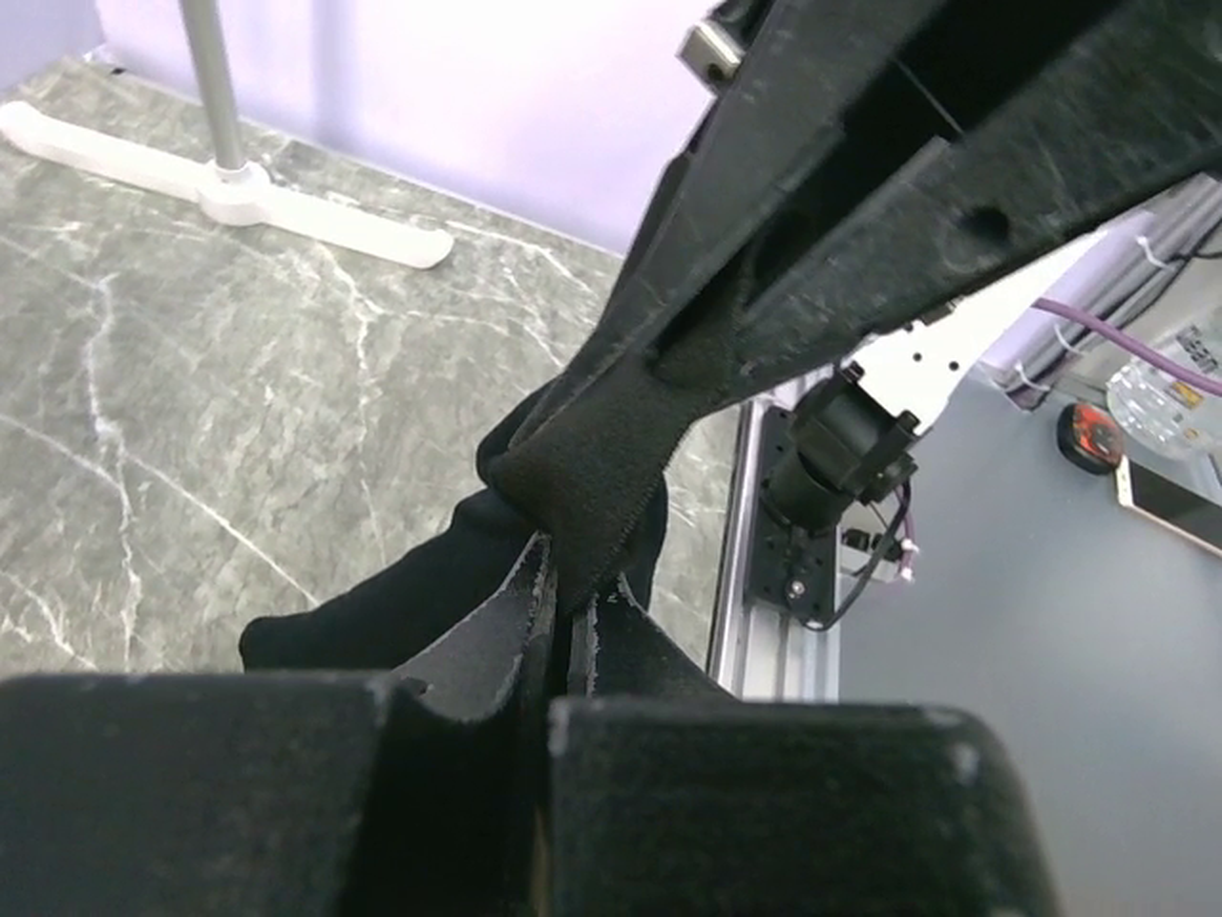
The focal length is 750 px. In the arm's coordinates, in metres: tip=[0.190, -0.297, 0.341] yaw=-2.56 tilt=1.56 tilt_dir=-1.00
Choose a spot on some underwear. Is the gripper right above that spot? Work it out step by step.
Underwear: at (596, 459)
Where the gripper would land: (578, 552)
Error right in the picture ≈ -0.004 m
Error up in the picture ≈ -0.003 m
Picture right, in the arm's axes = (cos(yaw), sin(yaw)) = (cos(-2.56), sin(-2.56)) = (-0.836, -0.549)
Picture up, in the arm's axes = (-sin(yaw), cos(yaw)) = (0.549, -0.836)
Move = error right × picture right + error up × picture up = -0.004 × (-0.836, -0.549) + (-0.003) × (0.549, -0.836) = (0.002, 0.005) m
New position = tip + move = (0.190, -0.297) + (0.002, 0.005) = (0.192, -0.292) m
Distance to move = √(0.002² + 0.005²) = 0.005 m
Lined up (within 0.02 m)? 0.005 < 0.02, so yes
